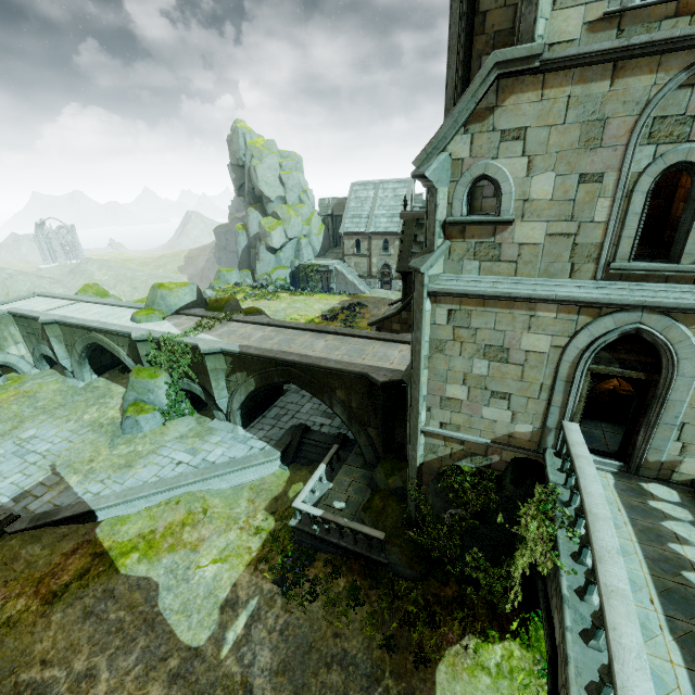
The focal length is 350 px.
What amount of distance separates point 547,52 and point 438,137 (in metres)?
2.28

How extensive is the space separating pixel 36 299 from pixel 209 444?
75.9ft

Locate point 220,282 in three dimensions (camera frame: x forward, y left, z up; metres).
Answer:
(47.66, 17.35, 8.86)

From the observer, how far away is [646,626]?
554 centimetres

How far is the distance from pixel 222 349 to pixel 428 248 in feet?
38.9

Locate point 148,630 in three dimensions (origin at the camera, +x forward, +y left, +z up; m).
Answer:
(11.67, 6.69, -9.50)

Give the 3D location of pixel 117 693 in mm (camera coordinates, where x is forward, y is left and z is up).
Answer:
(10172, 6723, -10124)

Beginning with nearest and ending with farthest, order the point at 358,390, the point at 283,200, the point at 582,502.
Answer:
1. the point at 582,502
2. the point at 358,390
3. the point at 283,200

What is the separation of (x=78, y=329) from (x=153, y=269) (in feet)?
212

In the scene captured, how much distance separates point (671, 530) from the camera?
7.20 metres

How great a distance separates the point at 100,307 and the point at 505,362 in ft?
90.9

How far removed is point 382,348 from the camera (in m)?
16.5

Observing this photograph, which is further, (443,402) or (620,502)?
(443,402)

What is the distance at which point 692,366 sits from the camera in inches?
293

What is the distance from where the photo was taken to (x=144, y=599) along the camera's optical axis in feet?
41.1

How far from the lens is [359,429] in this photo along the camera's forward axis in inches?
606

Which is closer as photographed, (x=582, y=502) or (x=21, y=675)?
(x=582, y=502)

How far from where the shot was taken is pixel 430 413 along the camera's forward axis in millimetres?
10750

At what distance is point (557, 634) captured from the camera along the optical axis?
243 inches

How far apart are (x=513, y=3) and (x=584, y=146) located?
4434 millimetres

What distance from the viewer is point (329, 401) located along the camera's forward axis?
610 inches

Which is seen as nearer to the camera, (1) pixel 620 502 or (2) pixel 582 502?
(2) pixel 582 502

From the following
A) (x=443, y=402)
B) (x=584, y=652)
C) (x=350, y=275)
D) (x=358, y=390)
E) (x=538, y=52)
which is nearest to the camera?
(x=584, y=652)
